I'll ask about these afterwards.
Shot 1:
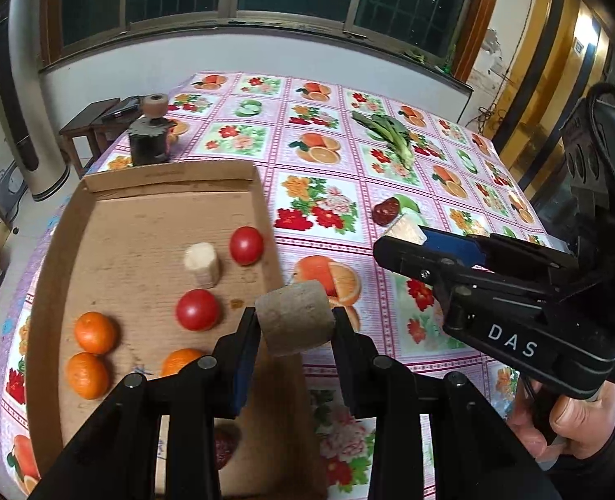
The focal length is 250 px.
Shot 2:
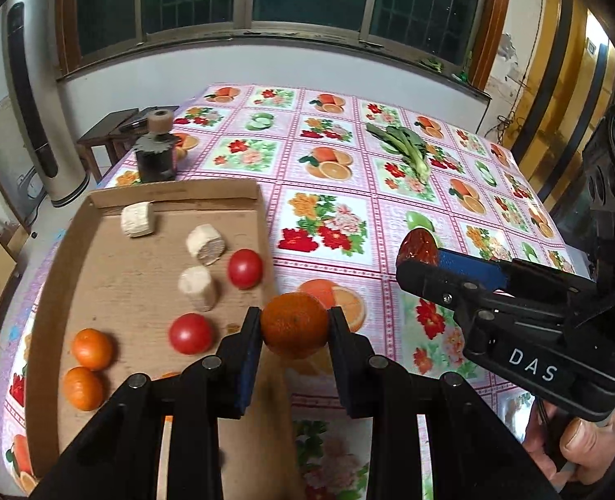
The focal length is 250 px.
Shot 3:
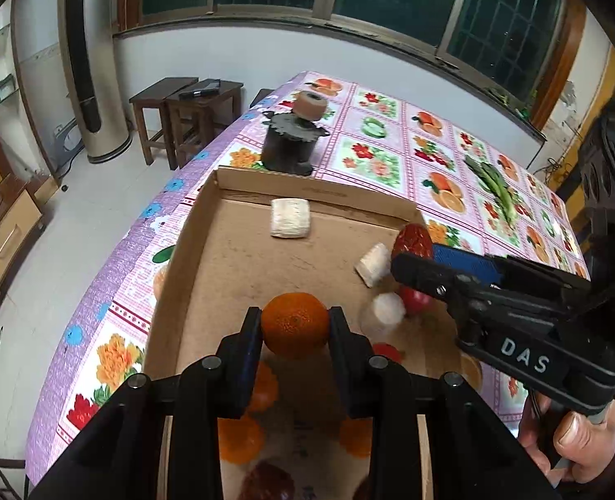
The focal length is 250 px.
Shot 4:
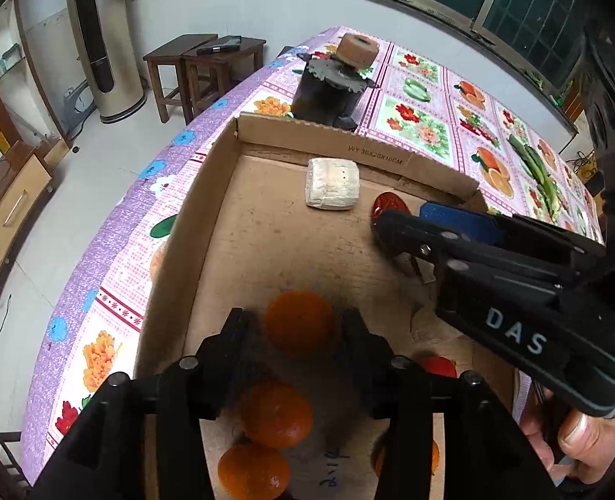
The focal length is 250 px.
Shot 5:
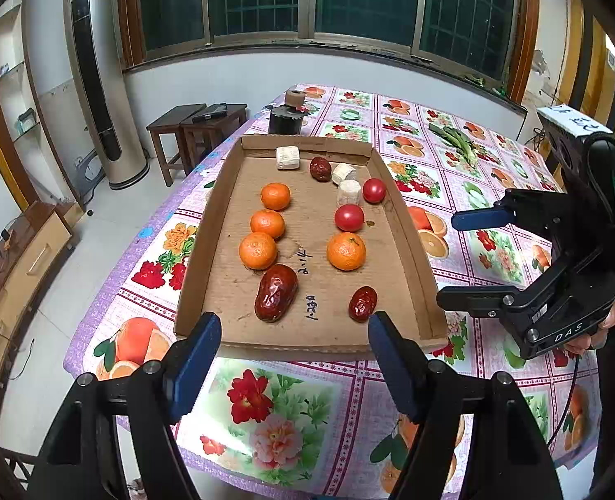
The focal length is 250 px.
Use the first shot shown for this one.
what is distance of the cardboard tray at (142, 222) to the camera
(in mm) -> It's 217 millimetres away.
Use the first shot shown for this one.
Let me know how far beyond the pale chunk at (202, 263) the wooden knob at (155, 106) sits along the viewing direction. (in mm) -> The wooden knob at (155, 106) is 45 millimetres farther back.
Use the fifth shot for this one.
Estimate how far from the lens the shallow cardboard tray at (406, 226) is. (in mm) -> It's about 259 millimetres away.
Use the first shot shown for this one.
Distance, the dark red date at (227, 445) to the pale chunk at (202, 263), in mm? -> Somewhere around 129 millimetres.
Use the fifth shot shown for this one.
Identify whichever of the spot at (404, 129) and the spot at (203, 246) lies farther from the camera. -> The spot at (404, 129), by depth.
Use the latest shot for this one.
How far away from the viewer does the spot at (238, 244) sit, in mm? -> 252 millimetres from the camera.
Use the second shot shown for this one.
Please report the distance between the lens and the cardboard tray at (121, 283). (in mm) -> I'd estimate 186 millimetres.
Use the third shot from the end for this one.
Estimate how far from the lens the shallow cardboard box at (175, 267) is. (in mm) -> It's about 153 millimetres away.
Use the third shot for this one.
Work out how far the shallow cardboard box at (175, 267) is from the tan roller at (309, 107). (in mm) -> The distance is about 195 millimetres.
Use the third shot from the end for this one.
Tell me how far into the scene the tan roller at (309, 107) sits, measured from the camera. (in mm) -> Somewhere near 227 millimetres.
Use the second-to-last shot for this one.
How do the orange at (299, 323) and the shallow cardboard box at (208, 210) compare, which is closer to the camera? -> The orange is nearer.
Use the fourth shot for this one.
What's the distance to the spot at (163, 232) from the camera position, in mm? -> Estimated at 143 millimetres.
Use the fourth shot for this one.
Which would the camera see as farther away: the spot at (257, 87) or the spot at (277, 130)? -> I'd go with the spot at (257, 87).
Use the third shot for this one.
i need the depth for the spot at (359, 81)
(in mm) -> It's about 1046 millimetres away.
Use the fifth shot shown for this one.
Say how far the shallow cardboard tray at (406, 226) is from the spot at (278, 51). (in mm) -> About 1405 millimetres apart.
